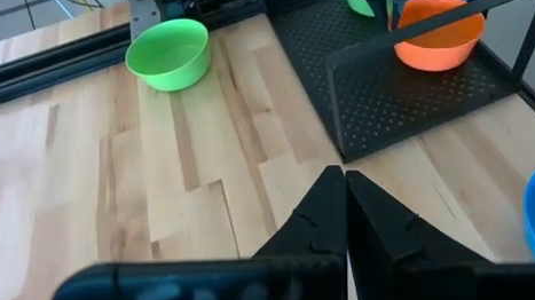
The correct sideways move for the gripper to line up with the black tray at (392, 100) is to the right.
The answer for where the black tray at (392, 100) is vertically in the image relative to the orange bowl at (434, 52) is down.
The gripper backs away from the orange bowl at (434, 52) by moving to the left.
